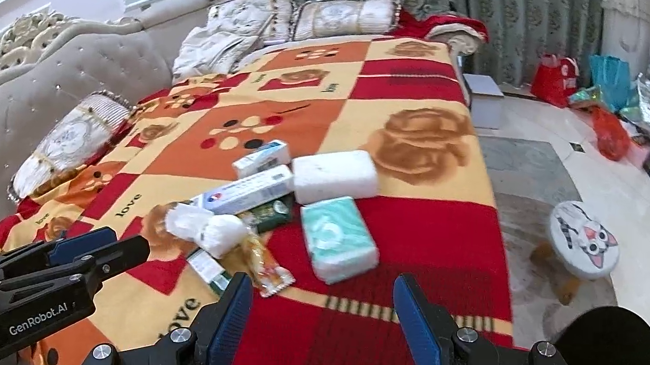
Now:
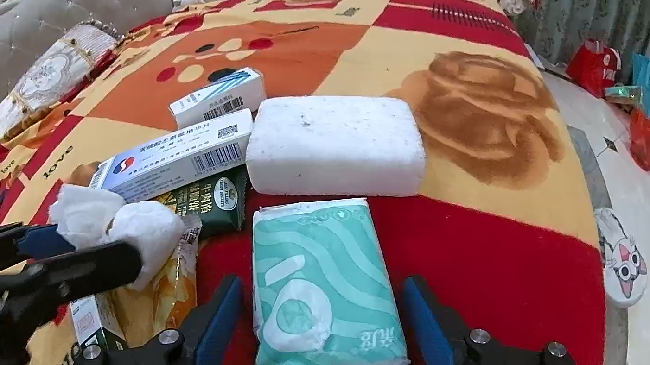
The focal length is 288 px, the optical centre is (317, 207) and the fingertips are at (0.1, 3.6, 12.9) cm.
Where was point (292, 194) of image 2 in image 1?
[316, 201]
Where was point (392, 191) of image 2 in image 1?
[364, 195]
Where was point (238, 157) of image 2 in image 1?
[287, 189]
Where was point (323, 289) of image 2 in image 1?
[337, 224]
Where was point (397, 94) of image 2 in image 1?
[364, 147]
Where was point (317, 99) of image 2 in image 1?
[321, 155]
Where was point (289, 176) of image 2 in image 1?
[316, 191]
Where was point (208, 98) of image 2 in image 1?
[259, 159]
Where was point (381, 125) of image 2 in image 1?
[356, 165]
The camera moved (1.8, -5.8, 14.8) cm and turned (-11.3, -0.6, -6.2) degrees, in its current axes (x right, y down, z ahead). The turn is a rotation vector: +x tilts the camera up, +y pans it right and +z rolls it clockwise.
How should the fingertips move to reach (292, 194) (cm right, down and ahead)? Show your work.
Match in image 1: (316, 201)
Lens distortion: small
Corrected for the turn = (316, 201) rotated by (11.3, 0.6, 6.2) degrees = (323, 143)
Parallax in y = 143 - 194 = -51 px
Pixels from centre = 143 - 207 = -64 px
Depth = (focal length * move down - pixels from centre * move ahead) / parallax = (288 * (-5.8) - (-64) * 14.8) / (-51) = (-1670.4 - (-947.2)) / (-51) = -723.2 / (-51) = 14.2 cm
Right of the camera = (x - centre x) * depth / focal length = (292 - 317) * 14.2 / 288 = -1.2 cm
Down from the camera = (y - centre y) * depth / focal length = (194 - 207) * 14.2 / 288 = -0.6 cm
From the fingertips = (right, down, depth) - fingertips = (-1.2, -0.6, 14.2) - (0.1, 3.6, 12.9) = (-1.3, -4.2, 1.3) cm
Between the fingers? no
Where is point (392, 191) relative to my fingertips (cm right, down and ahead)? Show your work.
Match in image 1: (364, 195)
Lens distortion: small
Corrected for the turn = (364, 195) rotated by (11.3, 0.6, 6.2) degrees = (373, 142)
Parallax in y = 142 - 191 = -49 px
Pixels from centre = 142 - 207 = -65 px
Depth = (focal length * move down - pixels from centre * move ahead) / parallax = (288 * (-5.8) - (-65) * 14.8) / (-49) = (-1670.4 - (-962)) / (-49) = -708.4 / (-49) = 14.5 cm
Right of the camera = (x - centre x) * depth / focal length = (392 - 317) * 14.5 / 288 = 3.8 cm
Down from the camera = (y - centre y) * depth / focal length = (191 - 207) * 14.5 / 288 = -0.8 cm
From the fingertips = (right, down, depth) - fingertips = (3.8, -0.8, 14.5) - (0.1, 3.6, 12.9) = (3.7, -4.4, 1.6) cm
Between the fingers? no
